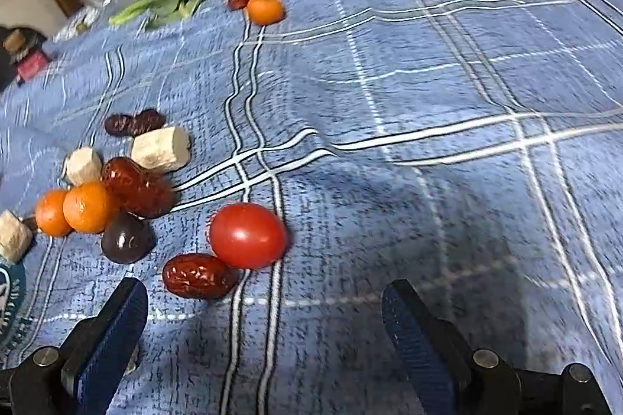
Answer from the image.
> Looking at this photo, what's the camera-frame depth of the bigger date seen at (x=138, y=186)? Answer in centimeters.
Approximately 18.0 centimeters.
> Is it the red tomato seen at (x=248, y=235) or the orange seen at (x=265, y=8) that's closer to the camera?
The red tomato.
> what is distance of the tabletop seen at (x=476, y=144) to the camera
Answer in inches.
Approximately 5.9 inches.
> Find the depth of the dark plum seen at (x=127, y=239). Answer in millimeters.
Approximately 178 millimeters.
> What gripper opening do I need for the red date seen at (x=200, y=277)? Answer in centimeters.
Approximately 2.0 centimeters.
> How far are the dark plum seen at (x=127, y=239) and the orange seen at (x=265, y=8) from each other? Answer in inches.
Approximately 9.0 inches.
